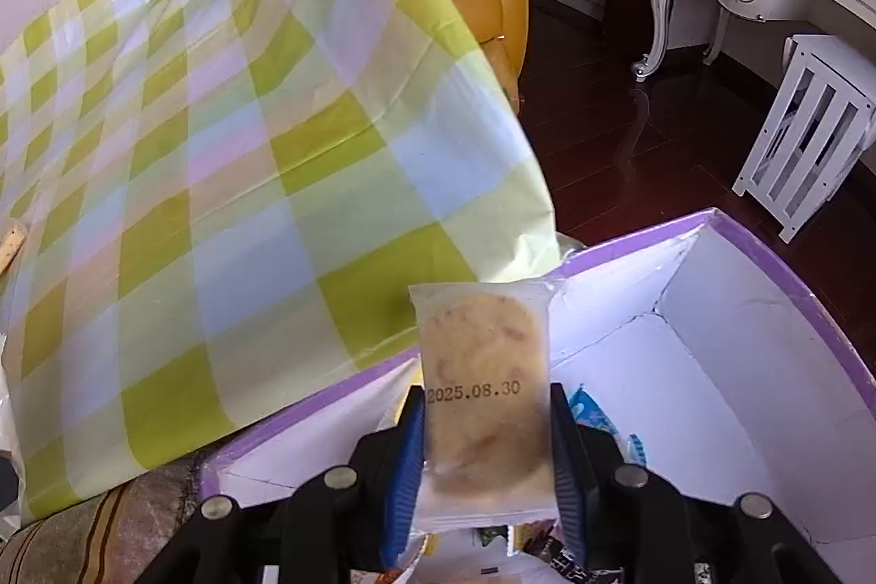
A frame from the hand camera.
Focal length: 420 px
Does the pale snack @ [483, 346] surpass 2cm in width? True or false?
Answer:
True.
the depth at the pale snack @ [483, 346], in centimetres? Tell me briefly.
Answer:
Roughly 11.6cm.
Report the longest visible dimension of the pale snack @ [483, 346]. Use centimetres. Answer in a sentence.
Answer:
It's about 5.6cm long.
